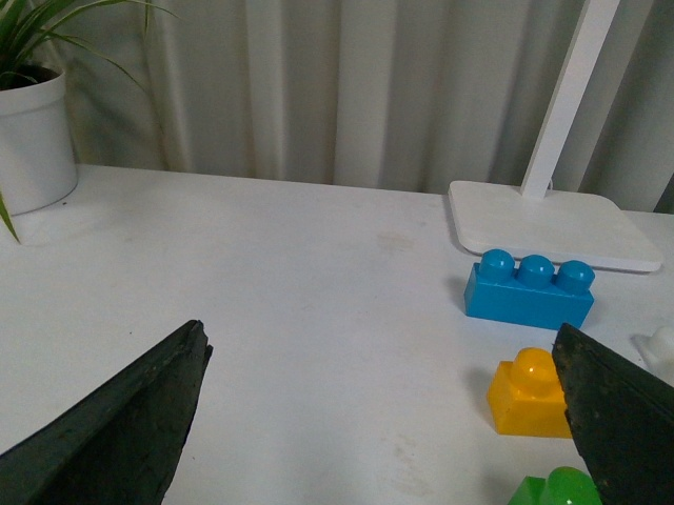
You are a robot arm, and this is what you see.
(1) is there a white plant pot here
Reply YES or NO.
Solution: YES
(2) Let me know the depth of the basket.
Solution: no basket in view
